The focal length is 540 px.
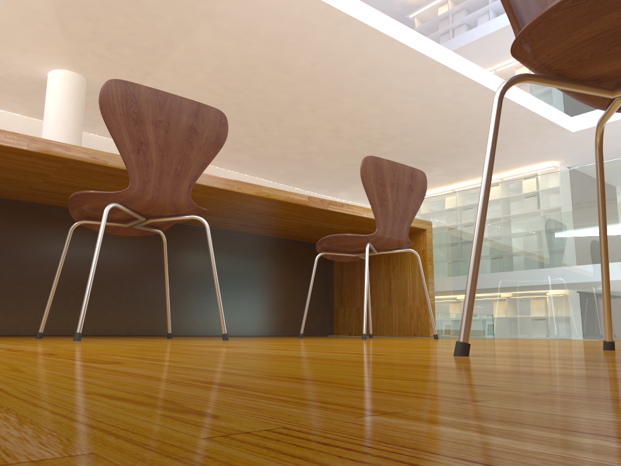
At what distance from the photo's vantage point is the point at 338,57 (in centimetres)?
598

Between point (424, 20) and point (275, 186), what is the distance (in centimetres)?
515

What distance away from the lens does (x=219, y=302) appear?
5.09 feet

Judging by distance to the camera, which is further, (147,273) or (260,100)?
(260,100)

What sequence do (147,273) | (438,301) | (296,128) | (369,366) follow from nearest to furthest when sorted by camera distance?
(369,366)
(147,273)
(438,301)
(296,128)

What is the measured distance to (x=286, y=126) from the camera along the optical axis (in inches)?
307

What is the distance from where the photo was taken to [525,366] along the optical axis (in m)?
0.44

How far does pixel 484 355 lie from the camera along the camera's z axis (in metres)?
0.63

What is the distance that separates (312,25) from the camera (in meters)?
5.44

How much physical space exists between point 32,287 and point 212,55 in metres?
4.38

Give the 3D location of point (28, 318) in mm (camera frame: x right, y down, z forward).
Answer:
(-1165, 354, 2219)

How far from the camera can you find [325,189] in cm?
1058

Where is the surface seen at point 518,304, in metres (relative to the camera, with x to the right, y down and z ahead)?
(0.98, 0.34, 2.55)

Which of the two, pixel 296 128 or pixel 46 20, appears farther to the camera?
pixel 296 128

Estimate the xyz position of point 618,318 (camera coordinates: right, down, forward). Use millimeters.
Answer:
(1279, 354, 2236)

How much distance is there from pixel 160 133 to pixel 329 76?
518 centimetres

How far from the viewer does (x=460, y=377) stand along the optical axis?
323 mm

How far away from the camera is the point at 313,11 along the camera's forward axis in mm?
5228

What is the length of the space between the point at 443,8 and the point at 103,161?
1089 centimetres

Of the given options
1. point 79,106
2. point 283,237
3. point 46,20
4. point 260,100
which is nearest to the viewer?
point 283,237

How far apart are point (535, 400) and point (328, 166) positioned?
30.3ft

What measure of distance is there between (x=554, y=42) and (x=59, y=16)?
5684 millimetres

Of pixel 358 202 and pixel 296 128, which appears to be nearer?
pixel 296 128
